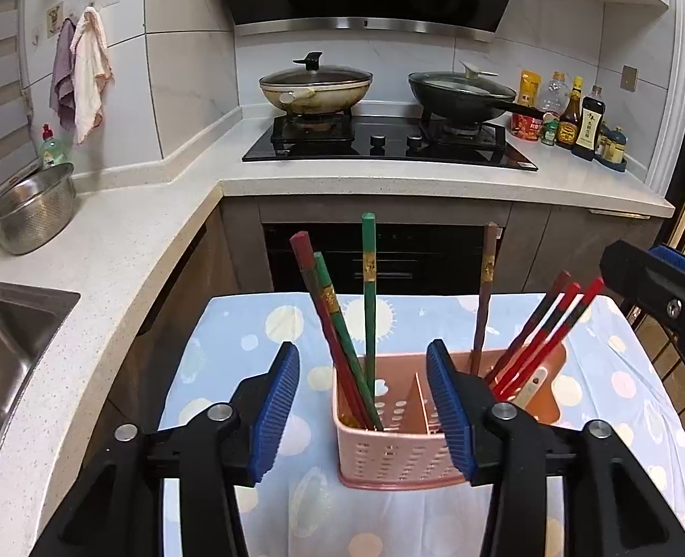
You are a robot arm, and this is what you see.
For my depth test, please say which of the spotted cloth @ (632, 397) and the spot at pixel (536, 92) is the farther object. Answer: the spot at pixel (536, 92)
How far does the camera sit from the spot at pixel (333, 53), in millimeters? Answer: ~966 millimeters
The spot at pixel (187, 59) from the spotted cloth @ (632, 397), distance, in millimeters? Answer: ~1137 millimeters
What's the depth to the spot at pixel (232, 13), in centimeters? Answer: ~79.4 centimeters
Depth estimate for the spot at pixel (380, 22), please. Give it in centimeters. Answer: ~84.2 centimeters
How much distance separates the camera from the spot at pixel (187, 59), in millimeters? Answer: ~656 millimeters
